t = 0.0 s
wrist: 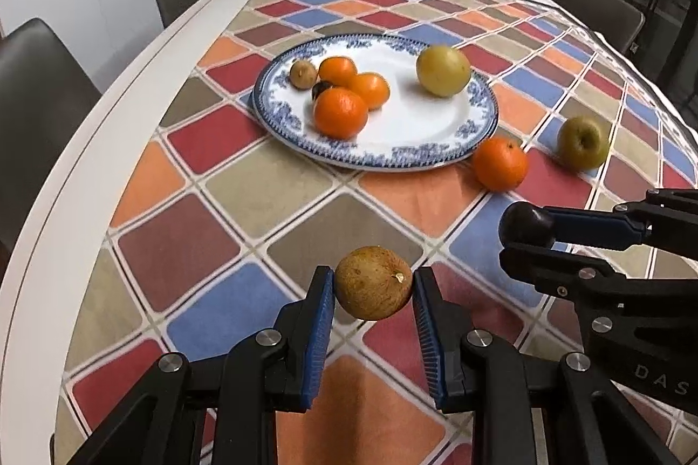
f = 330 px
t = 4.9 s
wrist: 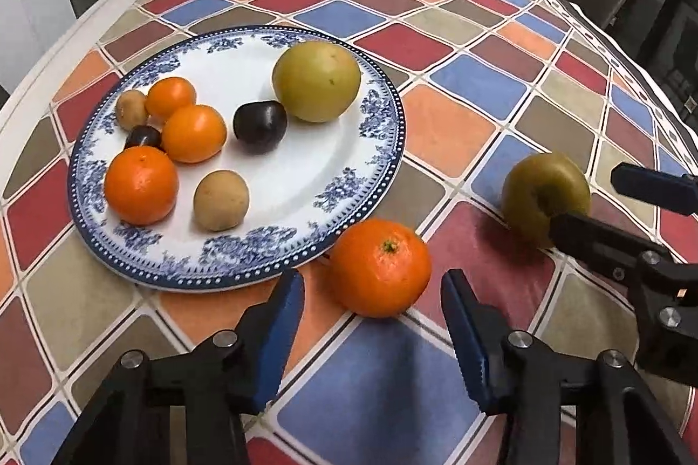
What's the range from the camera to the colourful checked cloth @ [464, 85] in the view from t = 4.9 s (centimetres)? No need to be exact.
Approx. 24 centimetres.
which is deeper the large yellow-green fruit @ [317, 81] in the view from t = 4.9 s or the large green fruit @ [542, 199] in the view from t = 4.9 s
The large yellow-green fruit.
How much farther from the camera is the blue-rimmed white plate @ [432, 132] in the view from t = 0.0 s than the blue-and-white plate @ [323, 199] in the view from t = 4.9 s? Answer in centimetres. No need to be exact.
10 centimetres.
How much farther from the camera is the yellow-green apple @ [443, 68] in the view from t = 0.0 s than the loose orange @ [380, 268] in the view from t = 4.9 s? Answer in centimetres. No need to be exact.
15 centimetres.
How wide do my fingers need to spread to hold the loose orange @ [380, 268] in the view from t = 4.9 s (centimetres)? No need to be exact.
Approx. 4 centimetres.
